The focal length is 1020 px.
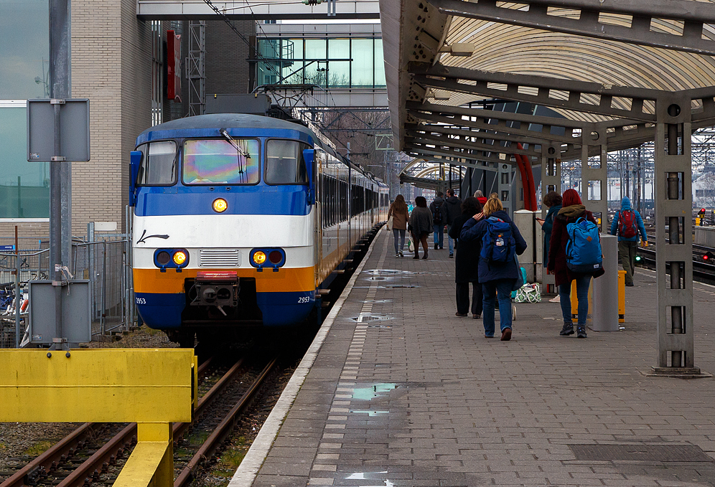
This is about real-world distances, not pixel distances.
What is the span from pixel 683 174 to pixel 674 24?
384 centimetres

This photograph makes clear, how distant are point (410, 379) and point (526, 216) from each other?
9.51m

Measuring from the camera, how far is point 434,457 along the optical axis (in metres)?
6.65

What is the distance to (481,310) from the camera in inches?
617

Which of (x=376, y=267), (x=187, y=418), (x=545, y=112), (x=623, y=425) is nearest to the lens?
(x=187, y=418)

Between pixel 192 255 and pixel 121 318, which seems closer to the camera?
pixel 192 255

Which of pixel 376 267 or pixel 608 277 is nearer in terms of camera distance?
pixel 608 277

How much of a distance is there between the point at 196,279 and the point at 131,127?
47.6 ft

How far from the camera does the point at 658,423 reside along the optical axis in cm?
759

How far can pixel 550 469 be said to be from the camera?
20.6 ft

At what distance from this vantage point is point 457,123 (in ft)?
50.4

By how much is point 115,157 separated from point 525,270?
418 inches

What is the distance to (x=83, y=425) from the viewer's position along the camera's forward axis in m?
9.22

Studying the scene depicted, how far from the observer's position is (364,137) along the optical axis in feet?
258

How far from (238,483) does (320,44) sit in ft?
128

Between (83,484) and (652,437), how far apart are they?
13.4ft

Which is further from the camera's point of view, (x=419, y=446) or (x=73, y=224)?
(x=73, y=224)

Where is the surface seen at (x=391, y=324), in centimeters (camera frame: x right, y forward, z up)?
(47, 1408, -112)

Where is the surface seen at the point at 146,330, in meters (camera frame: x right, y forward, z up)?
(-3.51, 17.08, -1.45)

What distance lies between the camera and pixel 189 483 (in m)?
7.27

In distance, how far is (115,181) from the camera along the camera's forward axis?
24194 millimetres

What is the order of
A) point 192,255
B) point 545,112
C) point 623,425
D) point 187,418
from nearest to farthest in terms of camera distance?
point 187,418 → point 623,425 → point 192,255 → point 545,112

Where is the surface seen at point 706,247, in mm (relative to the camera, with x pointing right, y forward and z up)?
(15715, 45740, -194)
